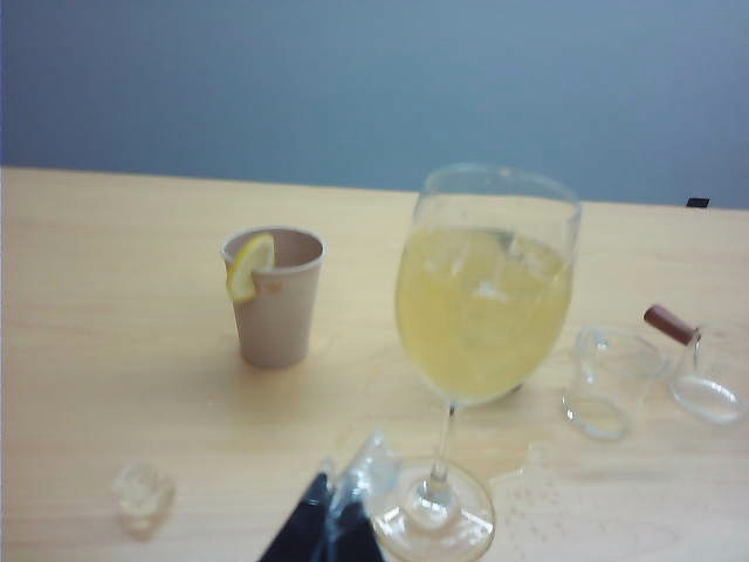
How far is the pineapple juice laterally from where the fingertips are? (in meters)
Right: 0.044 meters.
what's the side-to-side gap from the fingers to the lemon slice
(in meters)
Left: 0.082 meters.
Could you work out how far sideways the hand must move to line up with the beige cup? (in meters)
Left: 0.068 meters.
